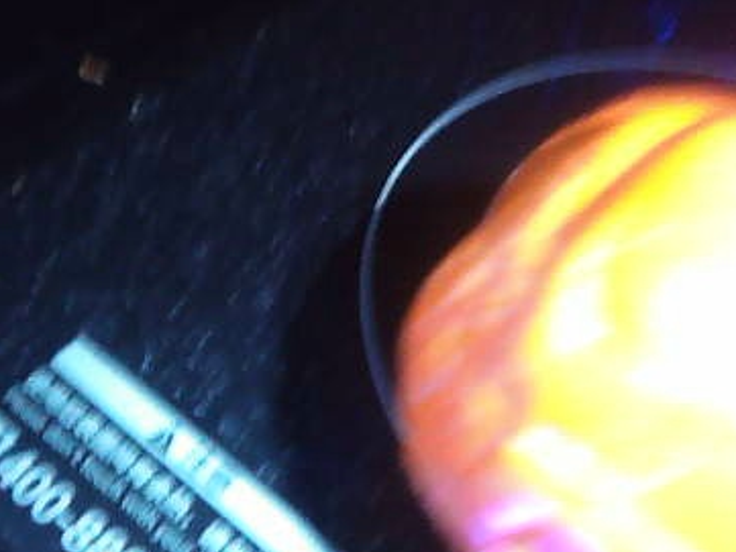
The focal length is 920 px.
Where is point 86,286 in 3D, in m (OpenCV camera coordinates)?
(-0.052, 0.002, 0.168)

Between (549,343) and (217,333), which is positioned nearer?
(549,343)

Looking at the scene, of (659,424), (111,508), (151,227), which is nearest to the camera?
(659,424)

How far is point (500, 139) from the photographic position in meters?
0.211

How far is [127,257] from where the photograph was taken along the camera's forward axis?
0.568 feet

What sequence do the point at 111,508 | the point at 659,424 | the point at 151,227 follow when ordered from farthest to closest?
the point at 151,227 → the point at 111,508 → the point at 659,424

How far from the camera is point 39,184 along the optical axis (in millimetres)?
181

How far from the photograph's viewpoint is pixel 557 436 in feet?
0.336

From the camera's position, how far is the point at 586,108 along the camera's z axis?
22.3cm

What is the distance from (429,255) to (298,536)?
0.216ft

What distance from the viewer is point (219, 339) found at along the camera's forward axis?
165 millimetres

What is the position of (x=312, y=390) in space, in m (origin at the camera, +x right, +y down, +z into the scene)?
(-0.010, 0.020, 0.160)

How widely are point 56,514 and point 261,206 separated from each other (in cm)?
7.4

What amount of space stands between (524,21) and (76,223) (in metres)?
0.126

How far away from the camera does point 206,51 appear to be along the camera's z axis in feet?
0.700

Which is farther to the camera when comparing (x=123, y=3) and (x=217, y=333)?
(x=123, y=3)

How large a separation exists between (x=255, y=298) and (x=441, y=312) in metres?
0.056

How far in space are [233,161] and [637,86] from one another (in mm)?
101

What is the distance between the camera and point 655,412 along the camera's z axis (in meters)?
0.098

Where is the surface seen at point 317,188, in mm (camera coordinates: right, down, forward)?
(-11, -18, 192)

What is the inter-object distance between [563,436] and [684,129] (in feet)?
0.126

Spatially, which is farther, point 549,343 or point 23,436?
point 23,436

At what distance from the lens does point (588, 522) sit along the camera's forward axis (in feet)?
0.331
